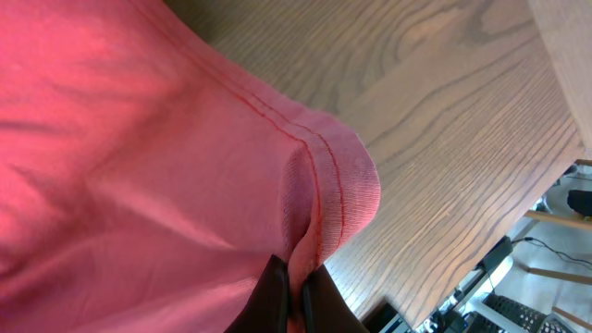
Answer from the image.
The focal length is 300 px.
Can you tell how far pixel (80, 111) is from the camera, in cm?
22.7 centimetres

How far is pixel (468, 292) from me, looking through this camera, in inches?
55.7 inches

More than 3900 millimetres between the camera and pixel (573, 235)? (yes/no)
no

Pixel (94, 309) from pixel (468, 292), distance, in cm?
161.3 centimetres

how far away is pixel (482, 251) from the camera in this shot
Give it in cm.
37.5 centimetres

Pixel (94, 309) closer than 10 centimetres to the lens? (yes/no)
no

